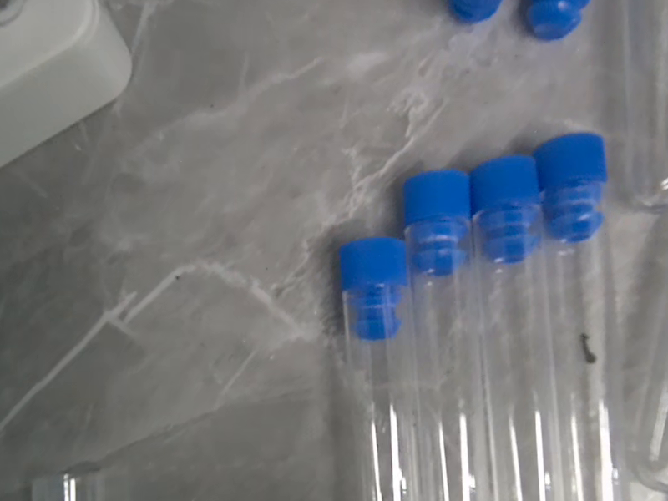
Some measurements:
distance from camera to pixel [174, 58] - 6.1 in
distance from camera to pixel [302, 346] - 5.3 in
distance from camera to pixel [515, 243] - 5.1 in
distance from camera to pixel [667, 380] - 5.0 in
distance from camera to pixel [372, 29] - 6.0 in
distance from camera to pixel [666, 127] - 5.5 in
